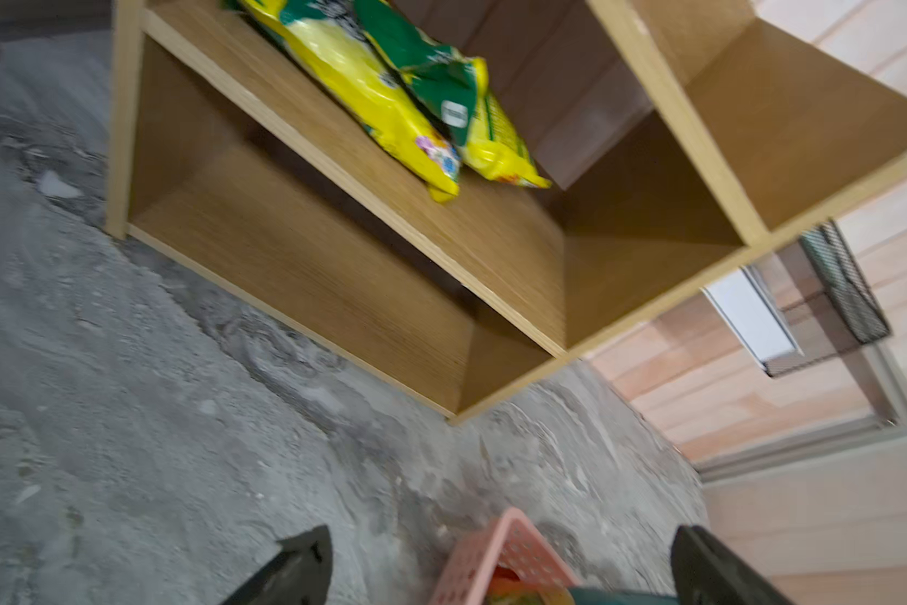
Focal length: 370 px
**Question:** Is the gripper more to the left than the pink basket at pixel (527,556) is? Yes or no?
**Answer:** yes

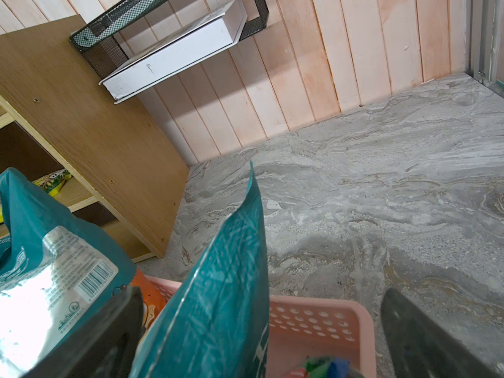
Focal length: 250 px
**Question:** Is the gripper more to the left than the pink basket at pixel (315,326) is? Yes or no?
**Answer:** yes

